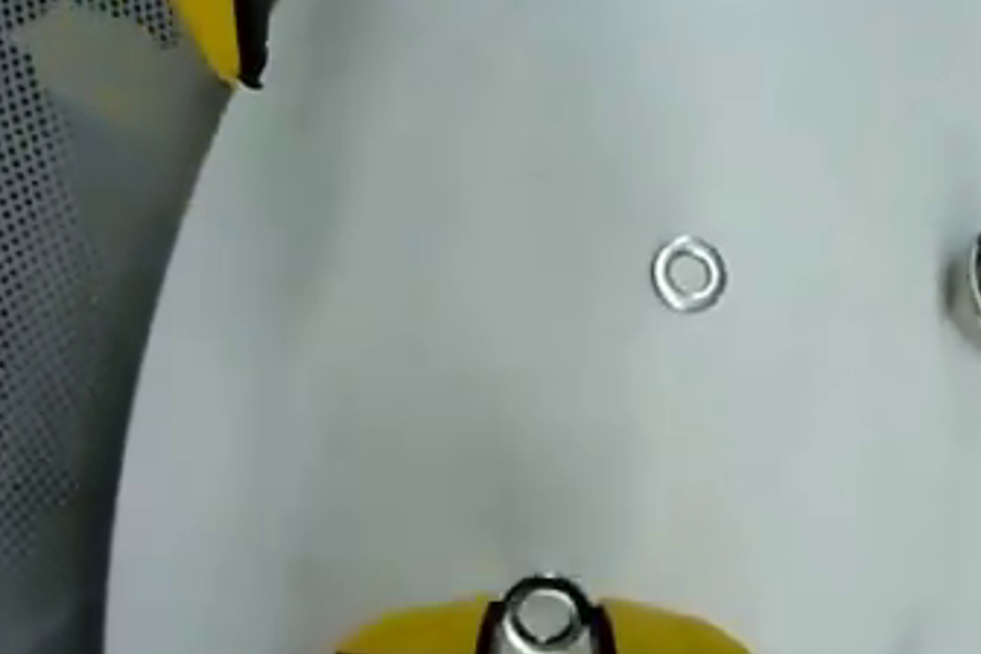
[request] Not the length, the width: how wide is the small washer seen at (684, 255) in inches? Reply in plain English.
[reply] From the image, the width of the small washer seen at (684, 255) is estimated at 0.7 inches.
